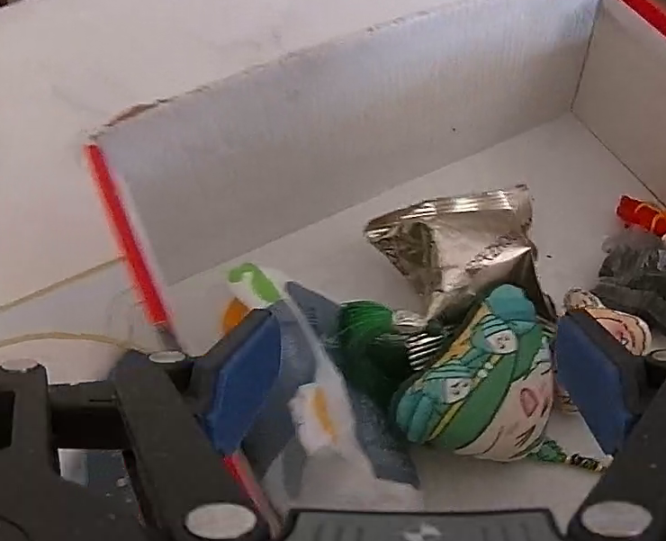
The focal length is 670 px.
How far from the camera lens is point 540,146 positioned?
0.388 metres

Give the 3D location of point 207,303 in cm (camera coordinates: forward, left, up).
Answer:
(33.6, 6.3, -1.8)

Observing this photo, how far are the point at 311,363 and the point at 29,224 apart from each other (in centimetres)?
22.0

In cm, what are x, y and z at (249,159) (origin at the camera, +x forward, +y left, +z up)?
(30.6, 3.9, 5.0)

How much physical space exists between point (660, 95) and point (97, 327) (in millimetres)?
320

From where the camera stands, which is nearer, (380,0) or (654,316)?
(654,316)

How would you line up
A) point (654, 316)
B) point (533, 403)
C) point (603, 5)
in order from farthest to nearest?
point (603, 5) → point (654, 316) → point (533, 403)

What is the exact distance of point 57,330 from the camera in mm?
333

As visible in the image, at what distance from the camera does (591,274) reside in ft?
1.107

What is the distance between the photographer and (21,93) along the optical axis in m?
0.436

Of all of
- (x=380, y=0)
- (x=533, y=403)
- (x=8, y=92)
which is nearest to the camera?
(x=533, y=403)

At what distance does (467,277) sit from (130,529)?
0.237m

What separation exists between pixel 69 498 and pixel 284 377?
0.178 m

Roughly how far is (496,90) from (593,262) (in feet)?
0.356

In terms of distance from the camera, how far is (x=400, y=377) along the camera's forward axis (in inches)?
10.93

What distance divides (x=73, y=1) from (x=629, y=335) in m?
0.477

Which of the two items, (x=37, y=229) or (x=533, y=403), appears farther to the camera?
(x=37, y=229)

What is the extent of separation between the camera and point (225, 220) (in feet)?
1.072

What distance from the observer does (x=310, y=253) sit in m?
0.351

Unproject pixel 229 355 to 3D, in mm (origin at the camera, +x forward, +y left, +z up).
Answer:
(119, 18, -15)

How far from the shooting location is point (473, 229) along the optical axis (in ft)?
0.994

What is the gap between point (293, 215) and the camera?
0.349 meters

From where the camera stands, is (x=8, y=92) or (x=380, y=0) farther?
(x=380, y=0)
